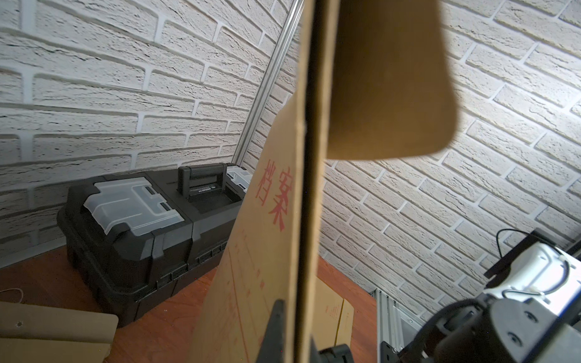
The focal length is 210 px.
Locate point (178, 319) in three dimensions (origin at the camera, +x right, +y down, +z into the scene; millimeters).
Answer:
(-220, 254, 406)

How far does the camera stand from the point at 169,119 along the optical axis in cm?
53.0

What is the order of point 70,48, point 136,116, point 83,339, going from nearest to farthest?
point 83,339 → point 70,48 → point 136,116

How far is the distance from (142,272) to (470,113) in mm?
831

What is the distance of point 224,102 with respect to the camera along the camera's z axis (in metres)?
0.668

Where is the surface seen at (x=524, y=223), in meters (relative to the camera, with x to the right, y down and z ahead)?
(0.660, 0.111, 0.598)

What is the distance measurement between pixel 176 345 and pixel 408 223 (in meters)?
0.709

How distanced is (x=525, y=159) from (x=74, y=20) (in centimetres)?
99.0

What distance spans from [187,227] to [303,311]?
34.8 cm

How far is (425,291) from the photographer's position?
73.8cm

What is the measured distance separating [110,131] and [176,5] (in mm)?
267

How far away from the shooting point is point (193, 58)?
501 millimetres

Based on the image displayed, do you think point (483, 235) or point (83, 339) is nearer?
point (83, 339)

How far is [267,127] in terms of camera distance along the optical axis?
2.722ft

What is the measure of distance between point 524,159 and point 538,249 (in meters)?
0.427

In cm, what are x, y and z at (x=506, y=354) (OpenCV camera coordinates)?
(12.4, 9.3, 12.0)

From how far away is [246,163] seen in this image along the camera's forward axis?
2.927 feet

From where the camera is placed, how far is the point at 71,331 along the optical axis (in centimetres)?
29.8

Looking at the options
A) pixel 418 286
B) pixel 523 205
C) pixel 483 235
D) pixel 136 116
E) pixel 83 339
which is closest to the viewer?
pixel 83 339

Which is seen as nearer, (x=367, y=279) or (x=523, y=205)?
(x=523, y=205)

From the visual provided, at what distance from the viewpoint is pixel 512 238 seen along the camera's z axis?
0.612 metres

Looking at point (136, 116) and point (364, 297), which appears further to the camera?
point (364, 297)

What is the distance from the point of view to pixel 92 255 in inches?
12.54
